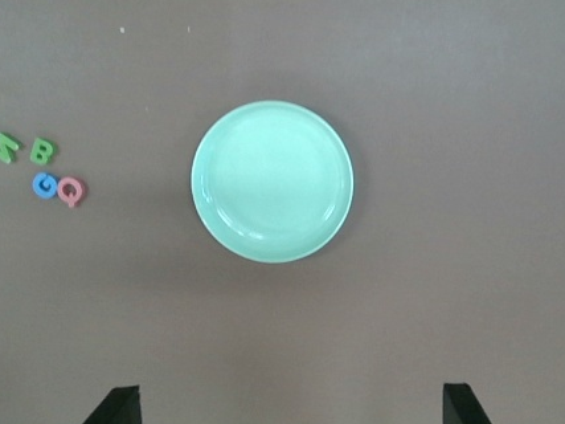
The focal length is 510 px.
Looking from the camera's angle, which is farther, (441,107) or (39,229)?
(39,229)

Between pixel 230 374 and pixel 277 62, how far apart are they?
42.1cm

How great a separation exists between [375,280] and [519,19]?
36.7 centimetres

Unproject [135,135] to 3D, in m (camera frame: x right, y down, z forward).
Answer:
(-0.184, -0.096, 0.662)

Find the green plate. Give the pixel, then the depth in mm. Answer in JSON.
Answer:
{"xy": [273, 180], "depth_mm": 652}

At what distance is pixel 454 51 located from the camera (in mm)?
599

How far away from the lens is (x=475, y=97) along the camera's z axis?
60.7cm

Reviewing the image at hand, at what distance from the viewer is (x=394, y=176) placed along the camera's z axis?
0.638m

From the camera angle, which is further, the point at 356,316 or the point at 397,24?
the point at 356,316

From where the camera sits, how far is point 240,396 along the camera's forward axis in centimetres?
72.3

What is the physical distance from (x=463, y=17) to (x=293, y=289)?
1.314 feet

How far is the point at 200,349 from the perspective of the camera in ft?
2.343

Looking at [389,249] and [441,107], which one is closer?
[441,107]

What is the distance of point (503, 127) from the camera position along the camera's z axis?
611 millimetres

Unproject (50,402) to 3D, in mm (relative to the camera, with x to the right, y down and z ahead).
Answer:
(-328, 270, 755)

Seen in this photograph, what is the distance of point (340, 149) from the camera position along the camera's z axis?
618mm

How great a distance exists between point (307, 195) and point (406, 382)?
29.3cm

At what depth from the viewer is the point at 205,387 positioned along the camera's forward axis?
2.380ft
